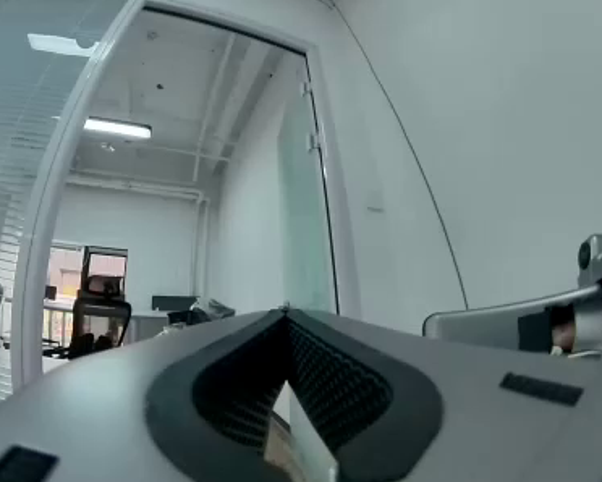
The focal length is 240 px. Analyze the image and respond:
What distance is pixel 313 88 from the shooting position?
104.8 centimetres

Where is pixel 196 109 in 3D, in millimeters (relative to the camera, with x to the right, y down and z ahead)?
(-1540, -1904, 3052)

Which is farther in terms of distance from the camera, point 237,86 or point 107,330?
point 237,86

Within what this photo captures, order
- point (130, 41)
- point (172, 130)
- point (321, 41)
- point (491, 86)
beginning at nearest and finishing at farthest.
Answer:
point (491, 86), point (321, 41), point (130, 41), point (172, 130)

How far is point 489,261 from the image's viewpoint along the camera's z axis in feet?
2.253

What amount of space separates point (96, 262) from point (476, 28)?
531.1 centimetres

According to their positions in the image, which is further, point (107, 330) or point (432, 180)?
point (107, 330)

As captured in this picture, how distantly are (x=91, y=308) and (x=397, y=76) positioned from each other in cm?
243.4

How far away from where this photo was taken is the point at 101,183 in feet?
10.972

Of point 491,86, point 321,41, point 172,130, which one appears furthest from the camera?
point 172,130

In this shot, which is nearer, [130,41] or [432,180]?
[432,180]

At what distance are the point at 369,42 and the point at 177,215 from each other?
4.211 m

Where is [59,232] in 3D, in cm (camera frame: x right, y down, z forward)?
(-413.8, 4.6, 314.6)

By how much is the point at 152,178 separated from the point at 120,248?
136.4 cm

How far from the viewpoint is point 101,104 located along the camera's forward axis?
2602mm

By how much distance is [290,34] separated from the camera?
1.043 meters

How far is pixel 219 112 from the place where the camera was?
122.43 inches

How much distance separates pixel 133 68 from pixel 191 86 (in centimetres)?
81.0

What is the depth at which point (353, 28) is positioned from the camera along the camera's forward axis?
1151 mm

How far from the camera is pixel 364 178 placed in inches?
40.96

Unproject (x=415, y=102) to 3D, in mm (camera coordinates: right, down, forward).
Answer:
(496, -565, 880)

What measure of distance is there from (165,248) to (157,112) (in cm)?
234.0

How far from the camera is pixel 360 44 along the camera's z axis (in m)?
1.122
